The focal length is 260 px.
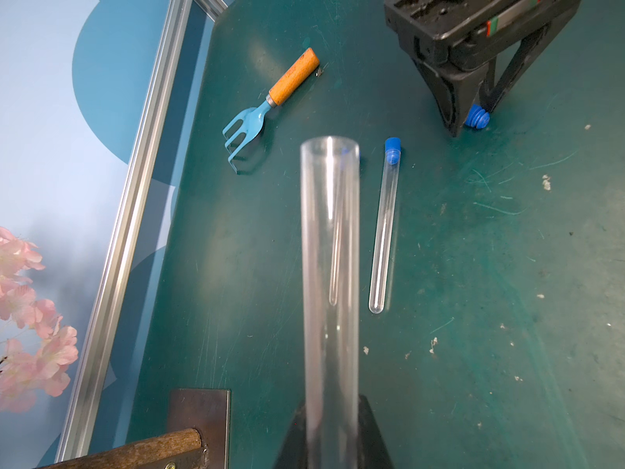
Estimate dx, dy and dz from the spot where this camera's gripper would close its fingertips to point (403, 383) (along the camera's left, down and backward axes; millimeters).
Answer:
(-69, 57, -113)

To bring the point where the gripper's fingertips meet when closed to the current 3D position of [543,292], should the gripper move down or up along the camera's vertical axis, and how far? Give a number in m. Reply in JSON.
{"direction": "up", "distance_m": 0.021}

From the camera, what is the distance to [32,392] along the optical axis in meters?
0.304

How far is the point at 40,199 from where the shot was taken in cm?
41.3

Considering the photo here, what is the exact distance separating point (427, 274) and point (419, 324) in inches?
1.55

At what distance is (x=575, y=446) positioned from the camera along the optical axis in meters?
0.138

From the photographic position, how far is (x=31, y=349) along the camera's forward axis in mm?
302

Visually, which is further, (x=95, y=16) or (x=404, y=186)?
(x=95, y=16)

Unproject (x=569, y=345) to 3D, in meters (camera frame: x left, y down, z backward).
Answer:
(-0.164, 0.066, -0.152)

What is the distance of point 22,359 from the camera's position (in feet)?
0.974

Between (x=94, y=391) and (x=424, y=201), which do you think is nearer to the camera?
(x=424, y=201)

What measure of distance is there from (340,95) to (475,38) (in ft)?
0.710

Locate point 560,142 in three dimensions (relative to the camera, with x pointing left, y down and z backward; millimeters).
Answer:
(-181, -63, -185)

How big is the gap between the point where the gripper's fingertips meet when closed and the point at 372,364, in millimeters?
150

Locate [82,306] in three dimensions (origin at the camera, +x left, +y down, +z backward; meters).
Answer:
(0.360, 0.107, -0.431)

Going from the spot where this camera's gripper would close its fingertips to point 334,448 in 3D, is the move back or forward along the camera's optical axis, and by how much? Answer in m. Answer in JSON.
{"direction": "back", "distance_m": 0.026}

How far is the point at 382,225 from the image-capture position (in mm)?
250

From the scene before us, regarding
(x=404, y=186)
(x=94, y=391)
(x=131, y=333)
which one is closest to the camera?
(x=404, y=186)

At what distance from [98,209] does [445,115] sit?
51.8 cm

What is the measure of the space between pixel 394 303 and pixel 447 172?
0.118 meters

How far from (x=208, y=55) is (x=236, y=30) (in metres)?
0.095

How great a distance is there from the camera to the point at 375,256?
0.247 meters

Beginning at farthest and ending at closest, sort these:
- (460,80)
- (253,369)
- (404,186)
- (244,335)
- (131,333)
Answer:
1. (131,333)
2. (244,335)
3. (253,369)
4. (404,186)
5. (460,80)

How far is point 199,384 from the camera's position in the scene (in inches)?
14.05

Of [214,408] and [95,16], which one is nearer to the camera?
[214,408]

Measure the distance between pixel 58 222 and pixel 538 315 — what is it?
1.958ft

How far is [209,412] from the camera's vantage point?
32.7 centimetres
